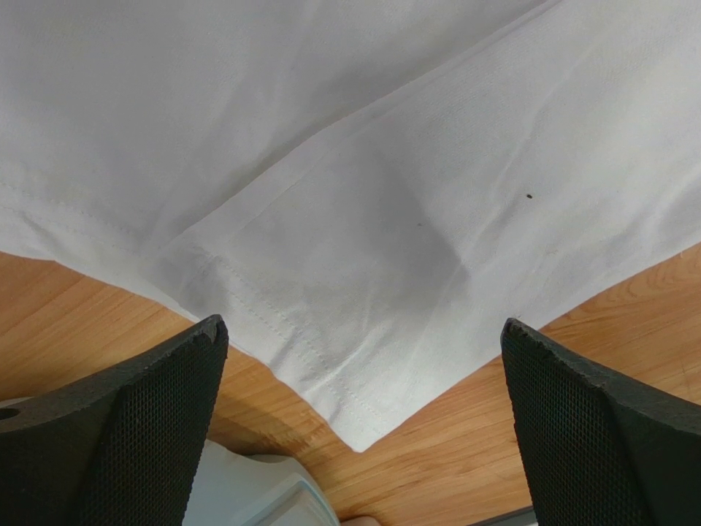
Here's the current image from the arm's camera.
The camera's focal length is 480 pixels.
> How far is the spot at (251, 96) from me, looking through this camera?
12.8 cm.
> I need to know if the spot at (464, 191) is closer than 6.3 cm to the camera. (yes/no)
No.
> which one closer to camera, the spot at (691, 199) or the spot at (311, 445)?
The spot at (691, 199).
> In terms of distance from the camera, does the spot at (339, 70) exceed the spot at (158, 216)? (yes/no)
No.
> If I'm looking through this camera, how far away is the spot at (158, 248)?
15.9 cm.
